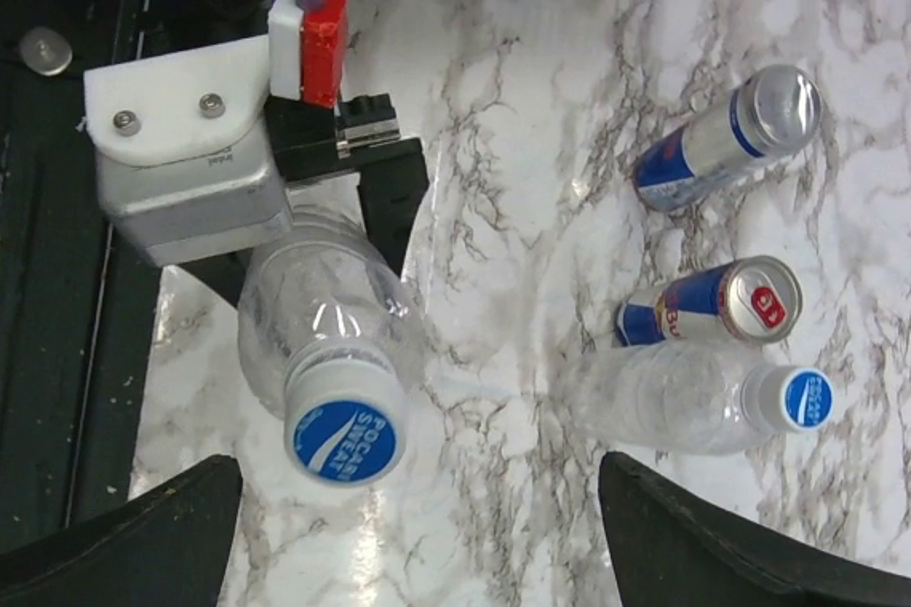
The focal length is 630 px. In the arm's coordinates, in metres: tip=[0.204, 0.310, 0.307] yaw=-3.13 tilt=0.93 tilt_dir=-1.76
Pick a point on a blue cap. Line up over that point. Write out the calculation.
Blue cap: at (346, 440)
Spot straight below the gripper: (412, 467)
Gap right in the image ≈ -0.016 m
Gap up in the image ≈ 0.007 m
Image right, in the arm's axes = (cos(yaw), sin(yaw)) = (cos(-3.13), sin(-3.13)) = (-1.000, -0.012)
Image up, in the arm's axes = (-sin(yaw), cos(yaw)) = (0.012, -1.000)
Move = gap right * image right + gap up * image up = -0.016 * (-1.000, -0.012) + 0.007 * (0.012, -1.000) = (0.016, -0.007) m
Goal = tip + move = (0.204, 0.310) + (0.016, -0.007) = (0.220, 0.303) m
Length of the move = sqrt(0.016^2 + (-0.007)^2) = 0.017 m
Lined up to begin with (within 0.02 m)? 0.017 < 0.02, so yes
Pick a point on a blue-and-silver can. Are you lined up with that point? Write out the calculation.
Blue-and-silver can: at (721, 144)
Spot straight below the gripper: (412, 467)
Gap right in the image ≈ 0.234 m
Gap up in the image ≈ 0.175 m
Image right, in the arm's axes = (cos(yaw), sin(yaw)) = (cos(-3.13), sin(-3.13)) = (-1.000, -0.012)
Image up, in the arm's axes = (-sin(yaw), cos(yaw)) = (0.012, -1.000)
Move = gap right * image right + gap up * image up = 0.234 * (-1.000, -0.012) + 0.175 * (0.012, -1.000) = (-0.232, -0.178) m
Goal = tip + move = (0.204, 0.310) + (-0.232, -0.178) = (-0.028, 0.132) m
Length of the move = sqrt((-0.232)^2 + (-0.178)^2) = 0.292 m
Lined up (within 0.02 m)? 0.292 >= 0.02, so no
